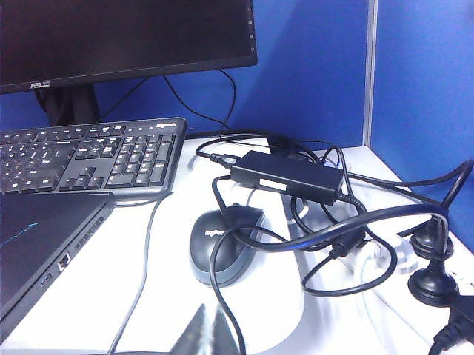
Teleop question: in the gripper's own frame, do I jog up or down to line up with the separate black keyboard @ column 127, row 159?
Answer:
You'd move down.
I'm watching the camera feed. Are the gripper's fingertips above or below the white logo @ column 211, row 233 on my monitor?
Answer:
In the picture, the gripper's fingertips are below the white logo @ column 211, row 233.
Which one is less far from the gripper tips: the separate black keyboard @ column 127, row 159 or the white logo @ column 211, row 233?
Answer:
The answer is the white logo.
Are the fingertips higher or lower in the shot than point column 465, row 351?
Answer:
The fingertips are higher in the shot.
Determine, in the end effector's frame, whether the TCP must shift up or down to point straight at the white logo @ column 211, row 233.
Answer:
Go down.
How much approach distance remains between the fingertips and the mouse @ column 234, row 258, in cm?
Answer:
13.0 cm in the pointing direction.
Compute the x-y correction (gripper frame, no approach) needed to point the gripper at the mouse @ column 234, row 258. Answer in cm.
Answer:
Move the gripper 0.1 cm to the right and 11.2 cm down.
